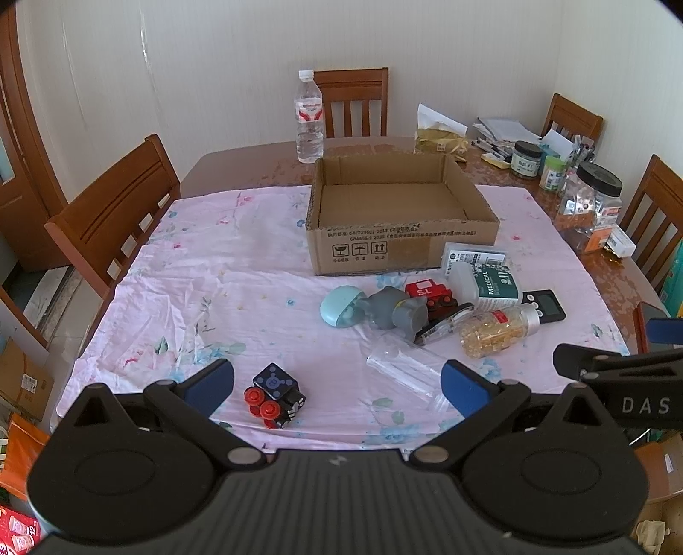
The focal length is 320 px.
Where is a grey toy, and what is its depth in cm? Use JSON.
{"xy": [389, 307], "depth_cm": 33.2}
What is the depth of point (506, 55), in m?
1.061
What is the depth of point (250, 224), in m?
0.517
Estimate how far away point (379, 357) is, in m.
0.332
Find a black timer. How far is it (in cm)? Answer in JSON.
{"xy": [549, 309], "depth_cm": 35.0}
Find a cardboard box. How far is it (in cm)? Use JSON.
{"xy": [380, 212], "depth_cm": 51.1}
